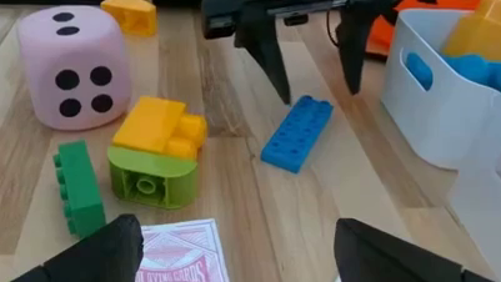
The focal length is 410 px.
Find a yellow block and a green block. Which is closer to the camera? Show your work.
Yellow block: pixel (495, 33), depth ≈ 34.6 cm
Green block: pixel (84, 212), depth ≈ 24.6 cm
Compare the depths: 24.6 < 34.6
Closer to the camera: green block
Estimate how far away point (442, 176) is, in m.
0.324
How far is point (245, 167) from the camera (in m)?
0.322
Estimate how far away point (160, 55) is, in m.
0.451
